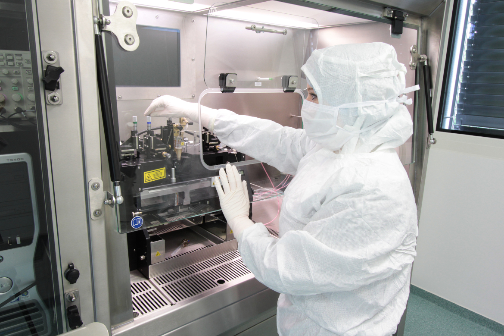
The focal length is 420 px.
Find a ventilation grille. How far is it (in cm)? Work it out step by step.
Position in the image: (202, 276)
Opposite edges: (163, 289), (242, 262)
Span in the image = √((242 - 163)² + (289 - 262)²) = 83 px
Actual span ≈ 26.3 cm
Depth = focal length · actual span / span in the image = 420 · 26.3 / 83 = 133.1 cm
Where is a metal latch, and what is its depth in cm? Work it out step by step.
Position in the image: (52, 77)
Opposite edges: (50, 50), (55, 104)
Span in the image = √((55 - 50)² + (104 - 50)²) = 54 px
Actual span ≈ 10.7 cm
Depth = focal length · actual span / span in the image = 420 · 10.7 / 54 = 83.2 cm
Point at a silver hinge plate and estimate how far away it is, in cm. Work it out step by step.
Position in the image: (96, 198)
Opposite edges: (95, 178), (97, 219)
Span in the image = √((97 - 95)² + (219 - 178)²) = 41 px
Actual span ≈ 8.9 cm
Depth = focal length · actual span / span in the image = 420 · 8.9 / 41 = 91.2 cm
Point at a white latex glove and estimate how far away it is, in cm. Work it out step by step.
Position in the image: (234, 199)
Opposite edges: (227, 164), (239, 237)
Span in the image = √((239 - 227)² + (237 - 164)²) = 74 px
Actual span ≈ 20.7 cm
Depth = focal length · actual span / span in the image = 420 · 20.7 / 74 = 117.5 cm
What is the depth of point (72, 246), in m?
0.92
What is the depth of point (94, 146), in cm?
89.9
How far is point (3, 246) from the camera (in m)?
0.86
